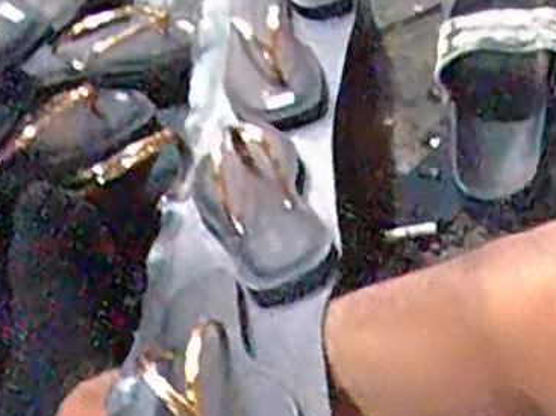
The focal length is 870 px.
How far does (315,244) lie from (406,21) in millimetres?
439

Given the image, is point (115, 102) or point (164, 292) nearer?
point (164, 292)

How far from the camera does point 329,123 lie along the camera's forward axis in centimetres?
73.4

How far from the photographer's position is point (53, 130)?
0.760 metres

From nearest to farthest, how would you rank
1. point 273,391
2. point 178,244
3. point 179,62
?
1. point 273,391
2. point 178,244
3. point 179,62

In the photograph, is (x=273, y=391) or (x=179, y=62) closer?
(x=273, y=391)

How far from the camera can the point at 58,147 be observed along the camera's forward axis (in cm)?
75.8

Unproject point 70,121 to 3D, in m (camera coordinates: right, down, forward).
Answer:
(-0.185, -0.077, 0.768)

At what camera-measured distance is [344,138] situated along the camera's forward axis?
799mm

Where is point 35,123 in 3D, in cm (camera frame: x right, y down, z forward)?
(-21.3, -7.4, 75.8)

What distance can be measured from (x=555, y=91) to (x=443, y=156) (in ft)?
0.363

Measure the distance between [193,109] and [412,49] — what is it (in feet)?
0.784

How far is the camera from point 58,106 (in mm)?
768

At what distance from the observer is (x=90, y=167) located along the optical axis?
76.1 centimetres

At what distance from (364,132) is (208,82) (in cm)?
15.5

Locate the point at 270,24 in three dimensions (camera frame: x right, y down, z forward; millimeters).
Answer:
(-7, -165, 781)

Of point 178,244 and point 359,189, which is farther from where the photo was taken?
point 359,189

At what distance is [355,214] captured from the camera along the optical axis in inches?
29.86

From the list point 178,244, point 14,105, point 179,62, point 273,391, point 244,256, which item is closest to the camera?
point 273,391

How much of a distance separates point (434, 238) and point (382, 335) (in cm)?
25.9

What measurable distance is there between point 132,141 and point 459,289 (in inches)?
15.60

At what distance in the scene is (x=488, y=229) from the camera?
73.5cm

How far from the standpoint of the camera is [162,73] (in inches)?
32.74
